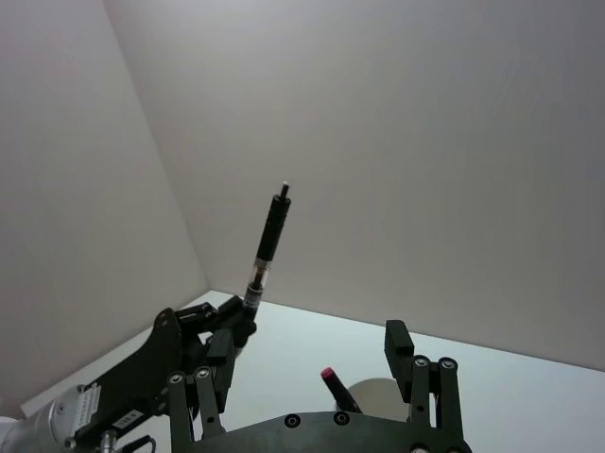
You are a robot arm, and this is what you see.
(1) Okay, the spot at pixel (x=187, y=128) versus the spot at pixel (x=269, y=398): which one's closer to the camera?
A: the spot at pixel (x=187, y=128) B: the spot at pixel (x=269, y=398)
Solution: B
(2) How far does the spot at pixel (x=307, y=279) lie from the point of view of this shot?
A: 11.4 centimetres B: 42.5 centimetres C: 82.2 centimetres D: 22.0 centimetres
Solution: C
(3) Please estimate how far the spot at pixel (x=16, y=92) lies from the spot at pixel (x=471, y=66).
A: 81.3 centimetres B: 119.0 centimetres C: 55.6 centimetres
Solution: A
(4) Range to the spot at pixel (x=236, y=426)?
A: 59.6 centimetres B: 27.5 centimetres C: 129.2 centimetres D: 279.8 centimetres
Solution: A
(5) What's the distance from my viewpoint to the spot at pixel (x=16, y=92)?
A: 71.3 centimetres B: 125.7 centimetres
Solution: A
(6) How far back from the lens is the spot at pixel (x=471, y=66)?
A: 74.5 centimetres B: 49.5 centimetres C: 21.8 centimetres D: 32.9 centimetres
Solution: B
